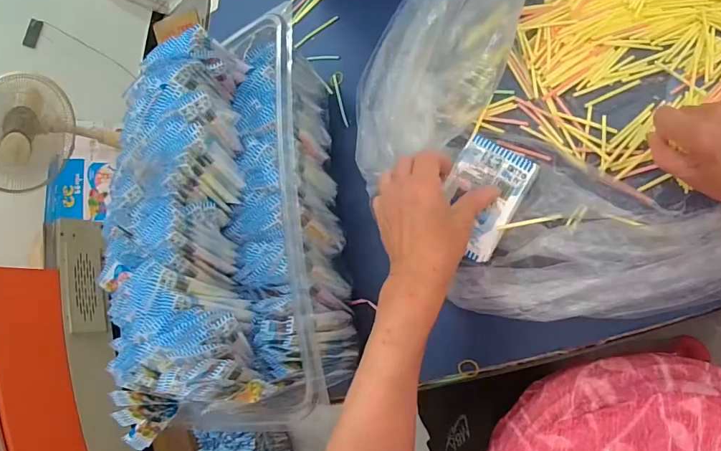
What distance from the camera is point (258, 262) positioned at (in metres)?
0.471

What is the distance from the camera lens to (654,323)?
0.317 metres

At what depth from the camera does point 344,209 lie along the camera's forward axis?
52.7 cm

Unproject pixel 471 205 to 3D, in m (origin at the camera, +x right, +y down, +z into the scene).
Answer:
(0.098, -0.018, 0.383)

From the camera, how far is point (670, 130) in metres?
0.266

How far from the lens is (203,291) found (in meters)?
0.451

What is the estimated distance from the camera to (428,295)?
34.0 cm

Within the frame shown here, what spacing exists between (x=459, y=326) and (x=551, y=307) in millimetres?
114

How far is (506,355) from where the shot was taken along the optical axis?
397 mm

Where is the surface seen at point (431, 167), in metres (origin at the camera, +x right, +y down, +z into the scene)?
(0.060, -0.051, 0.378)

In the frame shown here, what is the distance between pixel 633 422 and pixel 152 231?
1.641 feet

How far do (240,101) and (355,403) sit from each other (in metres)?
0.377

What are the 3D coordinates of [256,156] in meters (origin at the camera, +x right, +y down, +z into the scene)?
(-0.121, -0.078, 0.493)

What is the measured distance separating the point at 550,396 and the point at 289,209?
0.951 feet

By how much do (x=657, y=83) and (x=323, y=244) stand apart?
1.282 feet

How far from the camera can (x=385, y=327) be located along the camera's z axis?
35.0cm

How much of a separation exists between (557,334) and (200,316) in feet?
1.115

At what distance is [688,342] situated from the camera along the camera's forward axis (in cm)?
71.7
